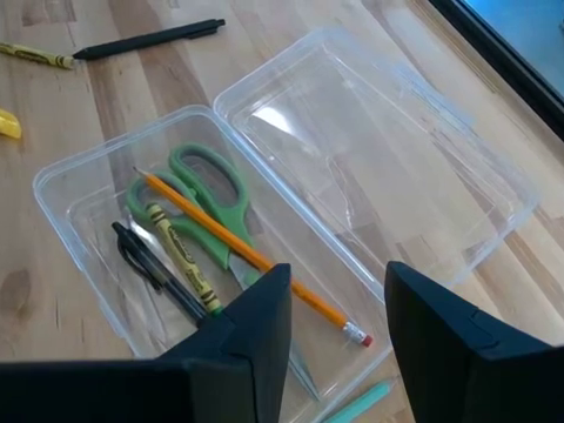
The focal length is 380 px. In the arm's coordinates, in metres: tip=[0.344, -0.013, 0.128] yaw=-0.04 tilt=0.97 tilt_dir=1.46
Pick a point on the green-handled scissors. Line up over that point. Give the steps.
Green-handled scissors: at (203, 170)
Spot straight below the gripper: (293, 381)
Gap right in the image: about -0.071 m
Gap up in the image: about 0.142 m
Image right, in the arm's axes = (cos(yaw), sin(yaw)) = (cos(-0.04), sin(-0.04)) = (0.999, -0.040)
Image up, in the arm's axes = (-sin(yaw), cos(yaw)) = (0.040, 0.999)
Move = gap right * image right + gap up * image up = -0.071 * (0.999, -0.040) + 0.142 * (0.040, 0.999) = (-0.065, 0.145) m
Goal = tip + move = (0.344, -0.013) + (-0.065, 0.145) = (0.279, 0.132) m
Distance to move = sqrt((-0.065)^2 + 0.145^2) = 0.159 m
Lined up to begin with (within 0.02 m)? 0.159 >= 0.02, so no
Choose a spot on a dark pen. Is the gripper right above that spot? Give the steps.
Dark pen: at (203, 28)
Spot straight below the gripper: (293, 381)
Gap right in the image: about -0.096 m
Gap up in the image: about 0.321 m
Image right, in the arm's axes = (cos(yaw), sin(yaw)) = (cos(-0.04), sin(-0.04)) = (0.999, -0.040)
Image up, in the arm's axes = (-sin(yaw), cos(yaw)) = (0.040, 0.999)
Move = gap right * image right + gap up * image up = -0.096 * (0.999, -0.040) + 0.321 * (0.040, 0.999) = (-0.083, 0.325) m
Goal = tip + move = (0.344, -0.013) + (-0.083, 0.325) = (0.261, 0.312) m
Distance to move = sqrt((-0.083)^2 + 0.325^2) = 0.335 m
Lined up (within 0.02 m)? 0.335 >= 0.02, so no
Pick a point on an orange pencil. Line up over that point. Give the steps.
Orange pencil: at (255, 259)
Spot straight below the gripper: (293, 381)
Gap right in the image: about -0.027 m
Gap up in the image: about 0.071 m
Image right, in the arm's axes = (cos(yaw), sin(yaw)) = (cos(-0.04), sin(-0.04)) = (0.999, -0.040)
Image up, in the arm's axes = (-sin(yaw), cos(yaw)) = (0.040, 0.999)
Move = gap right * image right + gap up * image up = -0.027 * (0.999, -0.040) + 0.071 * (0.040, 0.999) = (-0.024, 0.072) m
Goal = tip + move = (0.344, -0.013) + (-0.024, 0.072) = (0.320, 0.059) m
Distance to move = sqrt((-0.024)^2 + 0.072^2) = 0.076 m
Lined up to begin with (within 0.02 m)? 0.076 >= 0.02, so no
